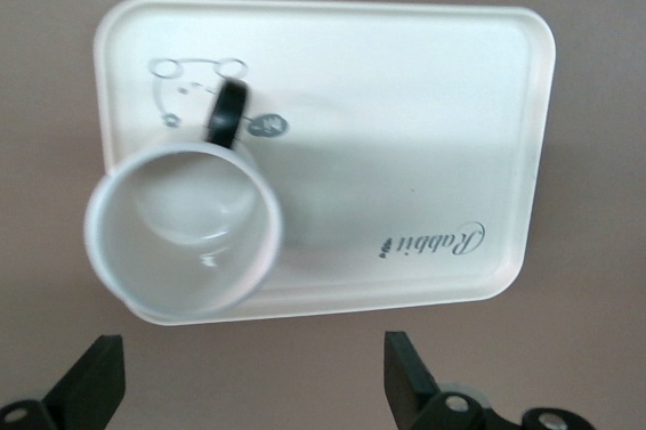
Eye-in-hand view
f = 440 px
### Which horizontal direction in the frame should the gripper slide to line up with the black handle?
left

### For reaching the black handle, does the cup go up or down in the picture?
up

### Which direction, right or left, takes the gripper farther from the cup?
right

